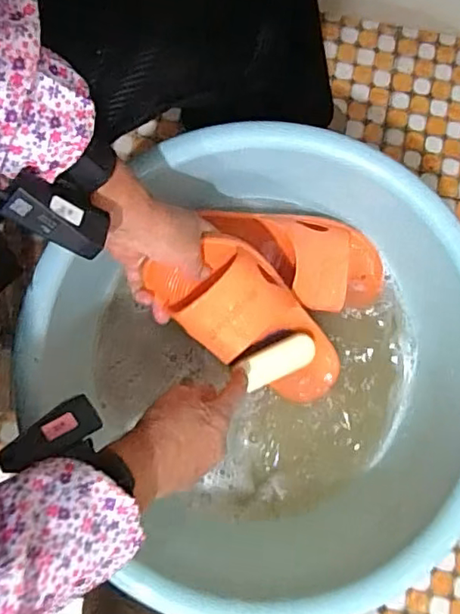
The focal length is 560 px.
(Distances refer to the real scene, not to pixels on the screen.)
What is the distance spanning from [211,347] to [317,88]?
261mm

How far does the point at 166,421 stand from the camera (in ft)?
1.507

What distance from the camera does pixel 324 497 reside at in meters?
0.628

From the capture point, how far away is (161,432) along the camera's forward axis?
453mm

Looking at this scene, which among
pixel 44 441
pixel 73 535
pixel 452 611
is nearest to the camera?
pixel 73 535

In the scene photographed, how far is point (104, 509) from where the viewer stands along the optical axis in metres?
0.387

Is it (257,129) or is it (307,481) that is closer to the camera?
(257,129)

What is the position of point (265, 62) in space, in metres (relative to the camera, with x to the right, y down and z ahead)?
(0.033, -0.221, 0.483)

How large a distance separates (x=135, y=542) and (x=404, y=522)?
0.307 metres

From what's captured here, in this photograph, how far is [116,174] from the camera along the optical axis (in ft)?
1.338

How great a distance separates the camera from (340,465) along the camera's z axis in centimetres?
63.7

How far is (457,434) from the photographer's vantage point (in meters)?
0.598

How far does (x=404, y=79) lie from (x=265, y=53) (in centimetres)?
45.3

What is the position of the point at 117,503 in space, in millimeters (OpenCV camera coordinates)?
(-74, 128, 391)

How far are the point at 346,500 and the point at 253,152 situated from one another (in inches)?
14.96

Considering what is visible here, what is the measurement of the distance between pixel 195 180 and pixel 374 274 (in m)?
0.230

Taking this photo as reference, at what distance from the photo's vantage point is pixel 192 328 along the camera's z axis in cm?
52.8

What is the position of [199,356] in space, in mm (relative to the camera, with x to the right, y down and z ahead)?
(-33, 51, 622)

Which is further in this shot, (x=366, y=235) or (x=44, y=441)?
(x=366, y=235)

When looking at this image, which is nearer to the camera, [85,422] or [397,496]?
[85,422]

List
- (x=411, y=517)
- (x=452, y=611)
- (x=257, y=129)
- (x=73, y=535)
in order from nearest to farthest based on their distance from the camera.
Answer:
1. (x=73, y=535)
2. (x=257, y=129)
3. (x=411, y=517)
4. (x=452, y=611)

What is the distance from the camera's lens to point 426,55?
2.752 ft

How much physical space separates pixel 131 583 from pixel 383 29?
2.665 feet
